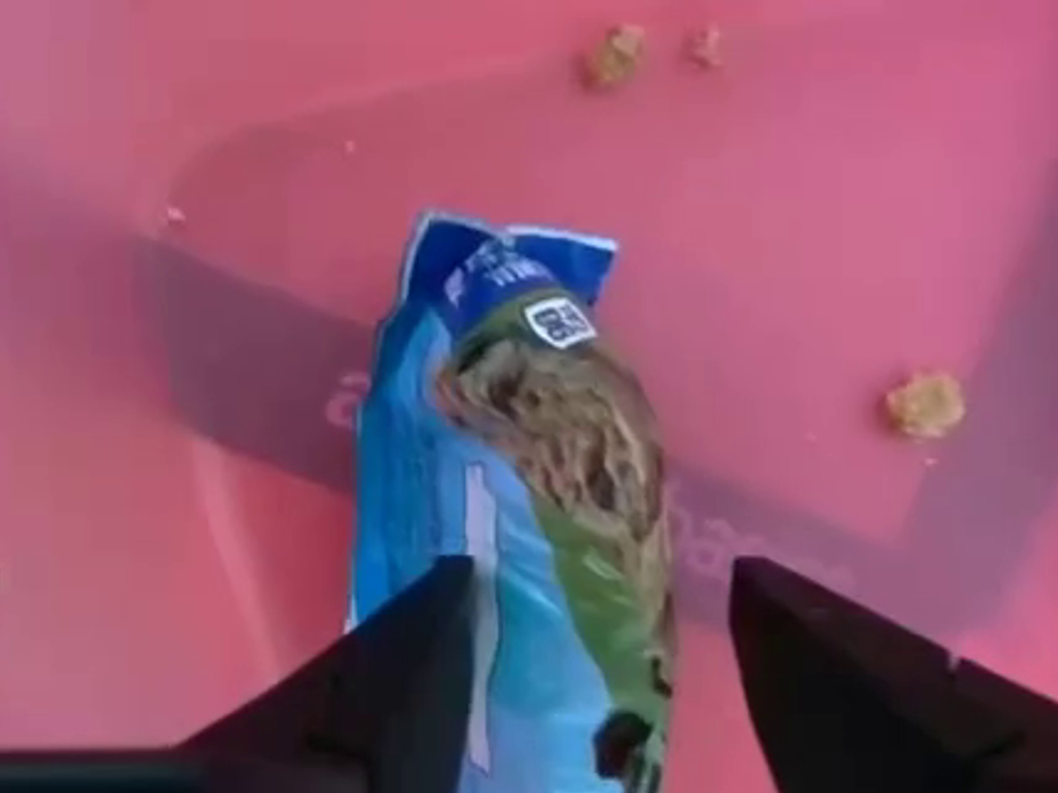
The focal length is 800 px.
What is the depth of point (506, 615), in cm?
10.0
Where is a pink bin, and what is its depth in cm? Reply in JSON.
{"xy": [33, 298], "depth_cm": 11.4}
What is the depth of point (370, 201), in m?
0.120
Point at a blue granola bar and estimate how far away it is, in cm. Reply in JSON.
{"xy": [521, 531], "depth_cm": 9.7}
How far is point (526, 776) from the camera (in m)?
0.102
